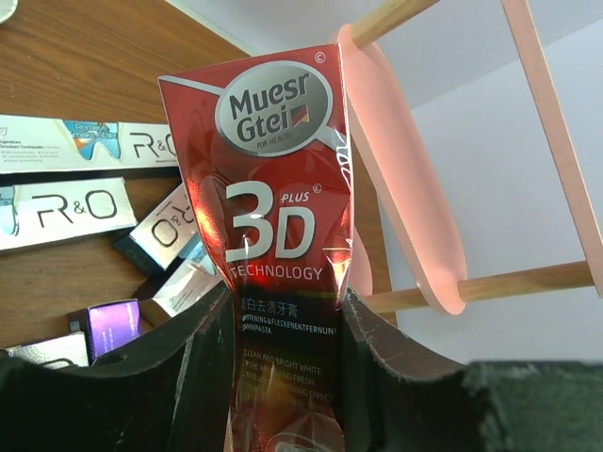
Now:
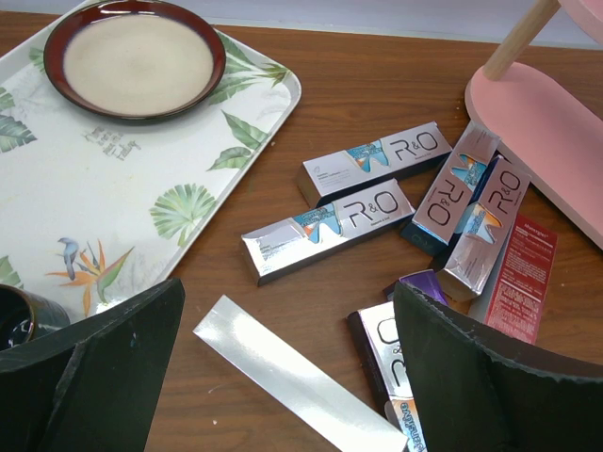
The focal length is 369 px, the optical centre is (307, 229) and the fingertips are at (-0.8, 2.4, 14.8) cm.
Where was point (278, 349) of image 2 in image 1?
out of view
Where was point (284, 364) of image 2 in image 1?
out of view
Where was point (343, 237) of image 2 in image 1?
[17, 239]
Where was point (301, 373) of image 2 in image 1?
out of view
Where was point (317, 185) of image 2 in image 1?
out of view
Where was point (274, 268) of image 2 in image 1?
out of view
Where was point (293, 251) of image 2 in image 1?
out of view
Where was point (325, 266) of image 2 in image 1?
out of view
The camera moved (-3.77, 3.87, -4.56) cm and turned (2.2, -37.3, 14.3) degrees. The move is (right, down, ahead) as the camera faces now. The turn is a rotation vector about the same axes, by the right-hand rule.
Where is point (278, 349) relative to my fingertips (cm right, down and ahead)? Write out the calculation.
Match in image 1: out of view, so can't triangulate
Depth by eye ≈ 30.5 cm
Right of the camera = (x - centre x) × depth / focal length = (278 - 307) × 30.5 / 369 = -2.4 cm
Down from the camera = (y - centre y) × depth / focal length = (349 - 229) × 30.5 / 369 = 9.9 cm
Offset = (right, down, depth) - fingertips = (-2.4, 9.9, 30.5) - (-0.8, 2.4, 14.8) = (-1.6, 7.5, 15.7) cm
Between the fingers? no
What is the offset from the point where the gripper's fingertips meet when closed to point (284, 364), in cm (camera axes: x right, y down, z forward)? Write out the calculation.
Match in image 1: out of view, so can't triangulate
Depth by eye ≈ 30.1 cm
Right of the camera = (x - centre x) × depth / focal length = (284 - 307) × 30.1 / 369 = -1.9 cm
Down from the camera = (y - centre y) × depth / focal length = (364 - 229) × 30.1 / 369 = 11.0 cm
Offset = (right, down, depth) - fingertips = (-1.9, 11.0, 30.1) - (-0.8, 2.4, 14.8) = (-1.1, 8.6, 15.3) cm
Between the fingers? no
